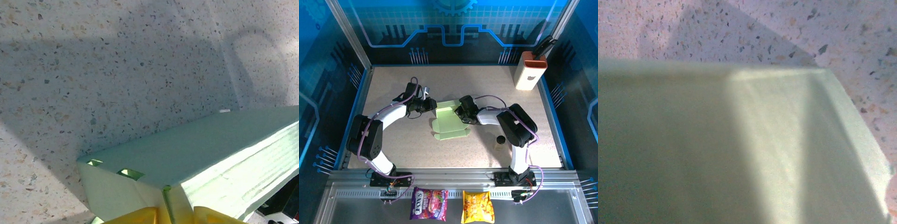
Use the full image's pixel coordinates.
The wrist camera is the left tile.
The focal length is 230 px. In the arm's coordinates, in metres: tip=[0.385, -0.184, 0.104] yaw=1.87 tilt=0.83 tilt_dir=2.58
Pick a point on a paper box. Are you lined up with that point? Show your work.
Paper box: at (219, 147)
Where the gripper would land, going straight down: (173, 220)
Error right in the picture ≈ 0.036 m
Error up in the picture ≈ 0.029 m
Picture right, in the arm's axes = (cos(yaw), sin(yaw)) = (cos(1.87), sin(1.87)) = (-0.295, 0.956)
Picture up, in the arm's axes = (-sin(yaw), cos(yaw)) = (-0.956, -0.295)
Move = error right · picture right + error up · picture up = 0.036 · (-0.295, 0.956) + 0.029 · (-0.956, -0.295) = (-0.038, 0.026) m
New position = tip + move = (0.385, -0.184) + (-0.038, 0.026) = (0.347, -0.158) m
Length of the move = √((-0.038)² + 0.026²) = 0.046 m
Lined up (within 0.02 m)? 0.046 ≥ 0.02, so no
